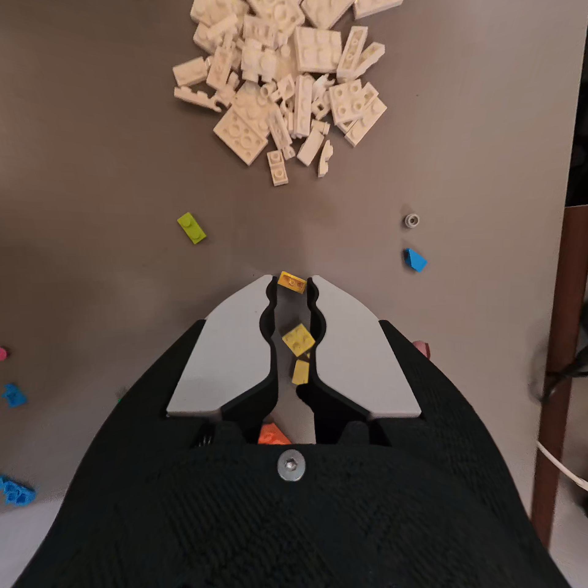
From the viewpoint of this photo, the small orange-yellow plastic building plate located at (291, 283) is 5.7 inches away.
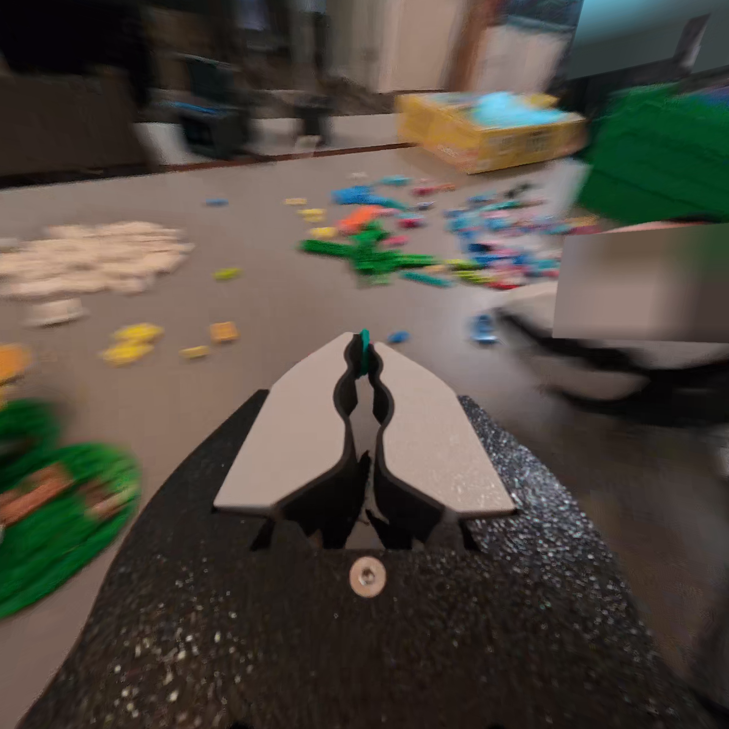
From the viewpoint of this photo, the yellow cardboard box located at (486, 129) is 17.6 inches away.
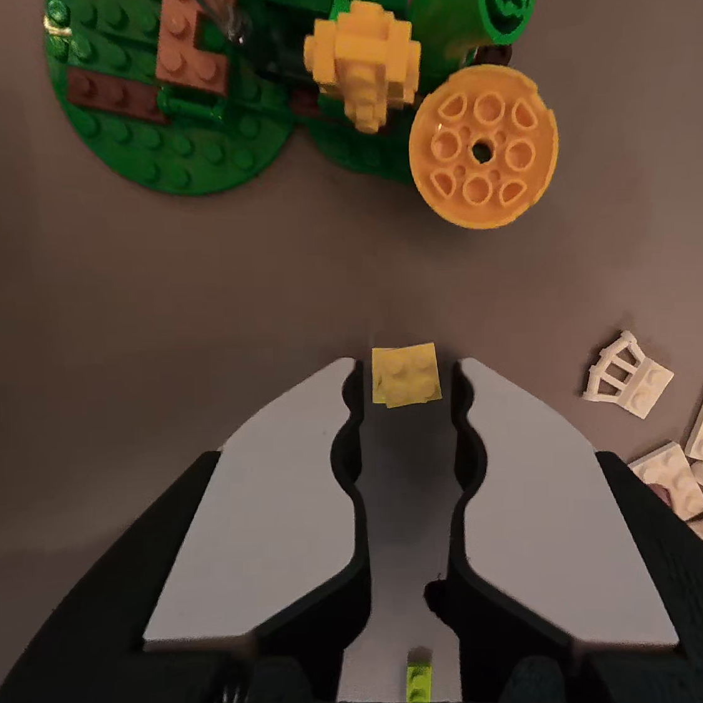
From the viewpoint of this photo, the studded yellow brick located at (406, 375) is 5.5 inches away.
